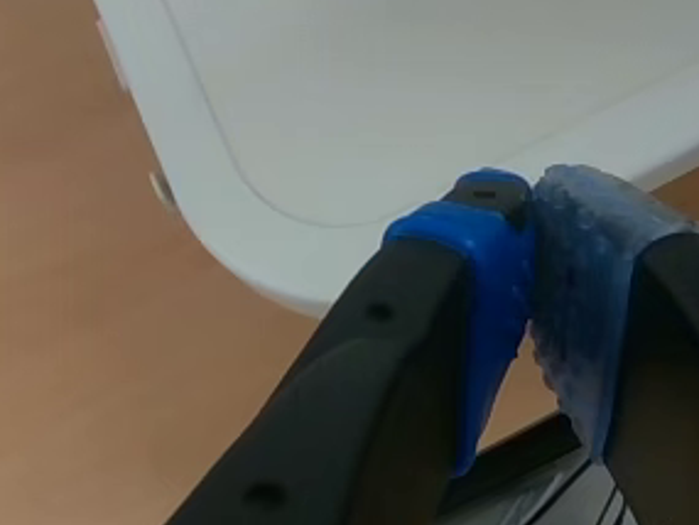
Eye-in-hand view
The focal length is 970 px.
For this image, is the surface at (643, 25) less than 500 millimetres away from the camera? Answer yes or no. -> yes
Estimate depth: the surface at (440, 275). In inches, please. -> ~4.0 inches
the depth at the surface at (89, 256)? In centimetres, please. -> ~54.9 centimetres
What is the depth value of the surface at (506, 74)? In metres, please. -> ~0.284 metres
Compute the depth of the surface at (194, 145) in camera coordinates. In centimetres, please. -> ~29.9 centimetres
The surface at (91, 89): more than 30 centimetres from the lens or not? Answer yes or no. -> yes
